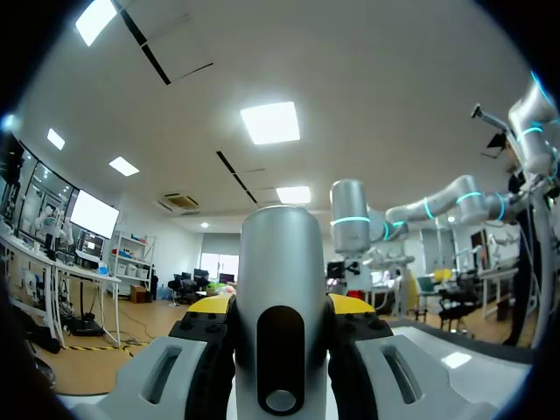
the spot at pixel (312, 133) z distance from camera:
2.1 m
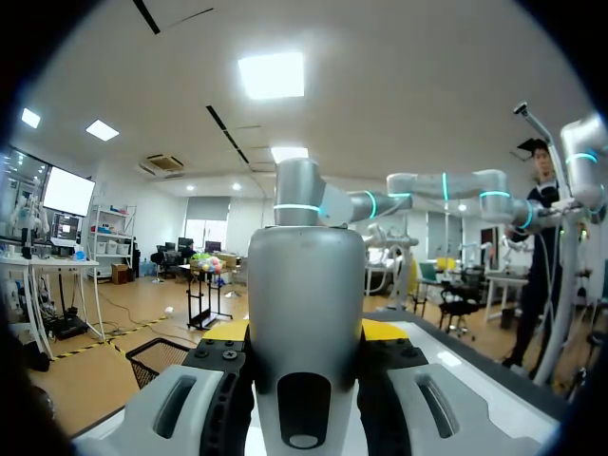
the spot at pixel (292, 124) z distance from camera:
2.4 m
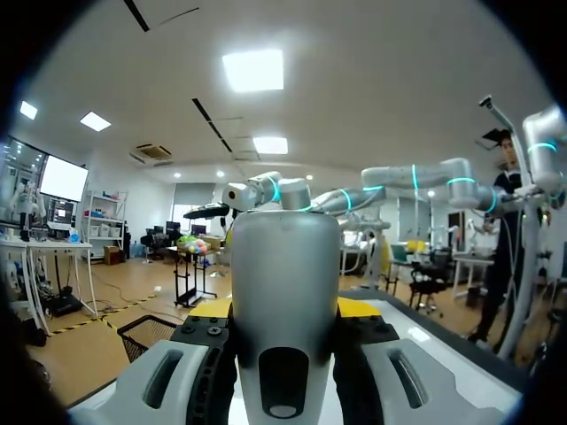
the spot at pixel (143, 150) z distance from camera:
3.0 m
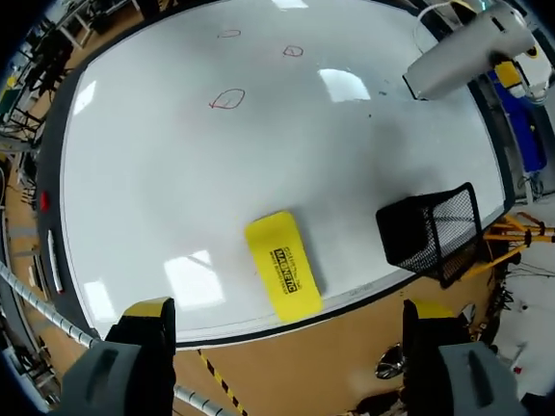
the spot at pixel (284, 296) z distance from camera:
0.2 m
